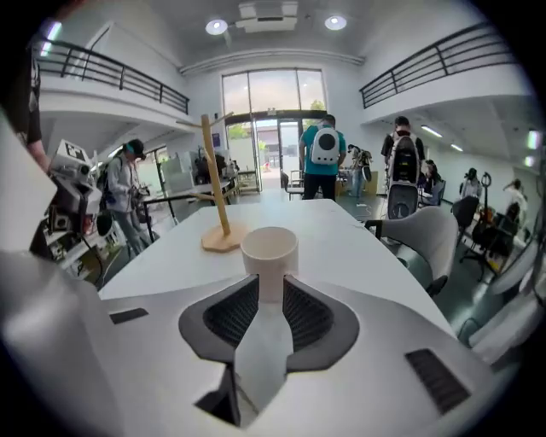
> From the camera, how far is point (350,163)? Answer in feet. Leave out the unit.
10.6
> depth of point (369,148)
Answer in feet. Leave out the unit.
10.9
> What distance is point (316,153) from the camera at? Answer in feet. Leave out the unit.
4.5
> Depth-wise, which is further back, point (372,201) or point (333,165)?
point (372,201)
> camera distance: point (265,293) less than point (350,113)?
yes
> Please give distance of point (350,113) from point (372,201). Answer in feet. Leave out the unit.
9.1
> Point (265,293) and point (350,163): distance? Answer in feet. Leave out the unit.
13.6
